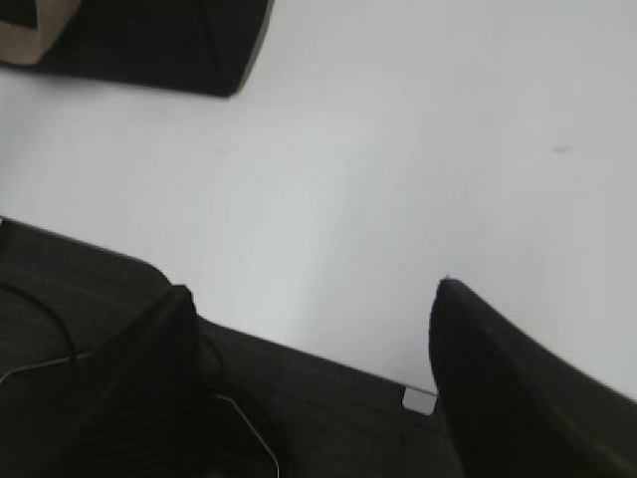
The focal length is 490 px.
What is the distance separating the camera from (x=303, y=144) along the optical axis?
1.143 ft

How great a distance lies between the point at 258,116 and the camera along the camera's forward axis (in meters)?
0.35

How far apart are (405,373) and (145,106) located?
0.856ft

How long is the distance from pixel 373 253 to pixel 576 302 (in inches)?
5.17

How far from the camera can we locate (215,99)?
36.0 cm

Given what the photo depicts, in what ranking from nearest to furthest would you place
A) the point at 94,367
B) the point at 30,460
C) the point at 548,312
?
the point at 30,460, the point at 94,367, the point at 548,312

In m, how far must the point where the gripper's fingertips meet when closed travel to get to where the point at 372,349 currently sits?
0.20

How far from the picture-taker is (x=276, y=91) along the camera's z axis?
360 millimetres

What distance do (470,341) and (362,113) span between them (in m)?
0.28

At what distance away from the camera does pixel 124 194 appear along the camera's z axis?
343 millimetres

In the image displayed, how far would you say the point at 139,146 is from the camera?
352 millimetres

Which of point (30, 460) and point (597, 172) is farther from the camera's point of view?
point (597, 172)

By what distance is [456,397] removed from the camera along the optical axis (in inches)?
4.15

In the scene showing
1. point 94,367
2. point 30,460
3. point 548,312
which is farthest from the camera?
point 548,312

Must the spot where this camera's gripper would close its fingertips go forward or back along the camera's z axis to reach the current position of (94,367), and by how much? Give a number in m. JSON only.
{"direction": "back", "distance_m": 0.040}

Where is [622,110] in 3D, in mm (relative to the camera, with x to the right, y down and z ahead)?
(213, -78, 348)

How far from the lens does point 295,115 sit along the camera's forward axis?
13.97 inches

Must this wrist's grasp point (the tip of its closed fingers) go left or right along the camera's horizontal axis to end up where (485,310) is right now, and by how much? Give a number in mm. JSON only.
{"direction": "right", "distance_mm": 36}

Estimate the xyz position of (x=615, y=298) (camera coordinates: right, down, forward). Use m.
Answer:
(0.187, 0.049, 0.313)

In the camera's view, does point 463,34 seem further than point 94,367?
Yes

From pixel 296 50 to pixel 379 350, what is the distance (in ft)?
0.74

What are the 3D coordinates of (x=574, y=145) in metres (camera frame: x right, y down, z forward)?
(0.176, -0.052, 0.342)

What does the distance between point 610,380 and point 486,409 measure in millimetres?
262

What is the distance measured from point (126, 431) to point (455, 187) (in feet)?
0.96

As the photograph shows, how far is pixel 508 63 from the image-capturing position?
1.182 feet

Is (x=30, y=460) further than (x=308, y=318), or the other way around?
(x=308, y=318)

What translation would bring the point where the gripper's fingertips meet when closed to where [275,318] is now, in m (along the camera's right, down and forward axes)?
(-0.028, 0.037, 0.195)
